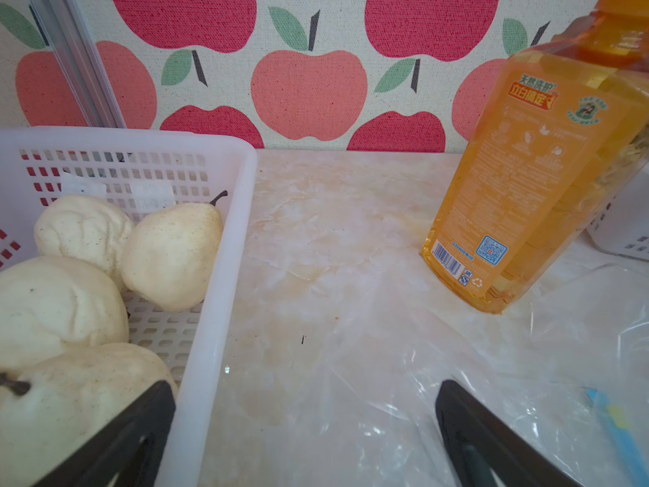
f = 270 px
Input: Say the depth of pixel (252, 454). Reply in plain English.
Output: The depth is 176 mm.
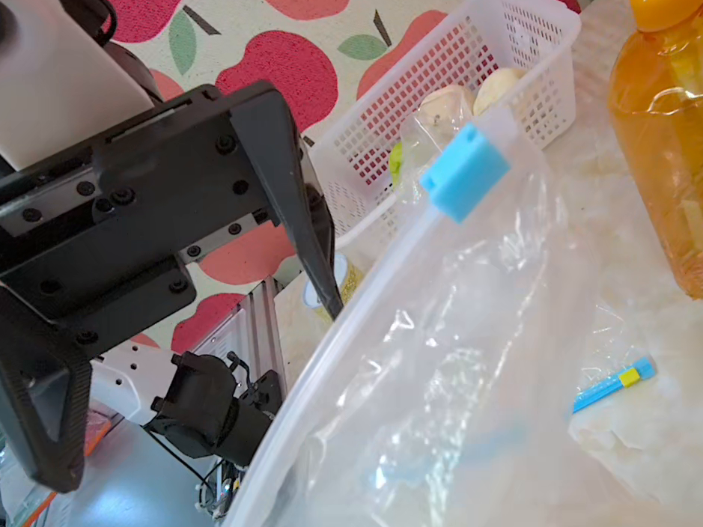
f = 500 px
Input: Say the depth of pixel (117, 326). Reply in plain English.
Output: The depth is 203 mm.
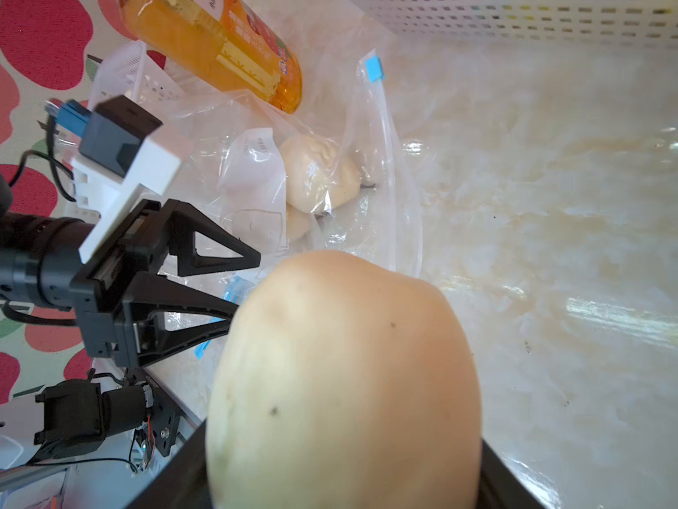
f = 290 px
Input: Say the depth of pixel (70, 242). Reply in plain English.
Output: The depth is 166 mm.
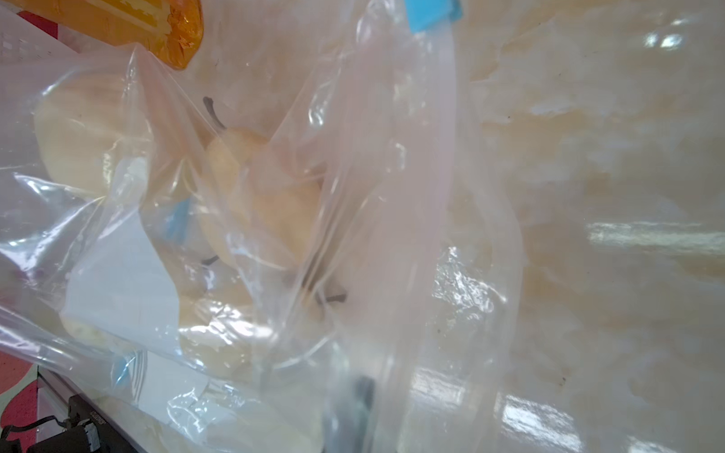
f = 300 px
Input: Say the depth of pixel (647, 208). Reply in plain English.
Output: The depth is 129 mm.
